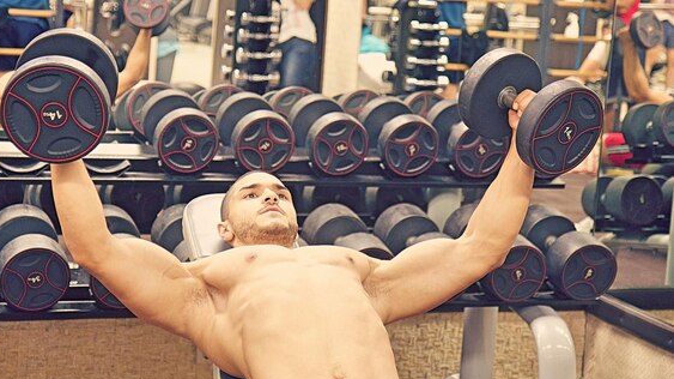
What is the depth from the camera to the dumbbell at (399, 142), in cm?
390.8
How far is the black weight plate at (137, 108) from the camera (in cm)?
465.6
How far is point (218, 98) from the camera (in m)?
4.79
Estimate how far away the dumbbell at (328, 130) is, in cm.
384.2
